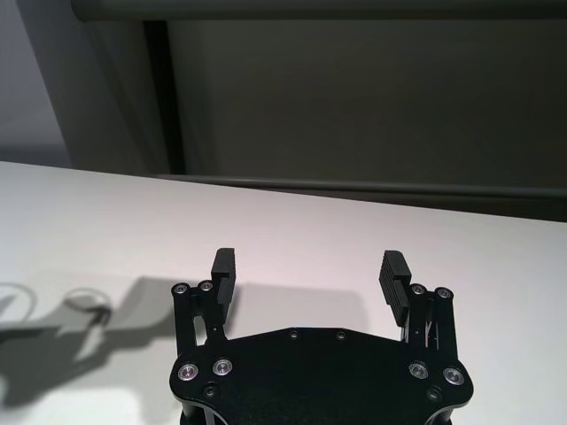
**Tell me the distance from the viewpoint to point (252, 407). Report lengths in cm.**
About 9.7 cm.

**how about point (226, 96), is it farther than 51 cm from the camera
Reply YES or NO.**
YES

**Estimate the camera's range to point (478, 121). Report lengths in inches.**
Looks like 34.0 in.

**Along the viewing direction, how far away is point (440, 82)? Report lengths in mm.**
Looks like 824 mm.

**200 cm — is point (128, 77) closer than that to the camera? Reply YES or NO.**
YES

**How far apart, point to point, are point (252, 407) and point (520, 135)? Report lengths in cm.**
Close to 101.6 cm.

